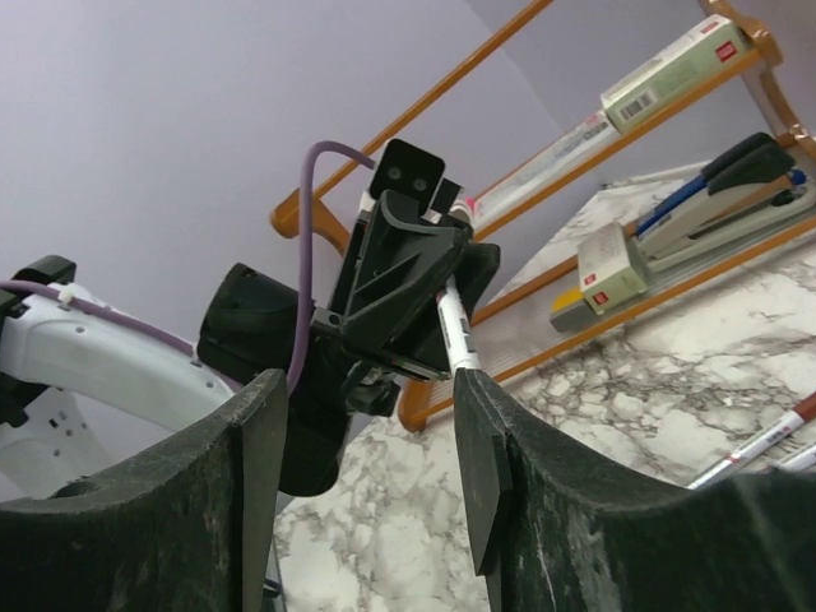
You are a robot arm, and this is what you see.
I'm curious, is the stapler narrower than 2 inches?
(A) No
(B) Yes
(A)
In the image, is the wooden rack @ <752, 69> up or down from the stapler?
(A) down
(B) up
(B)
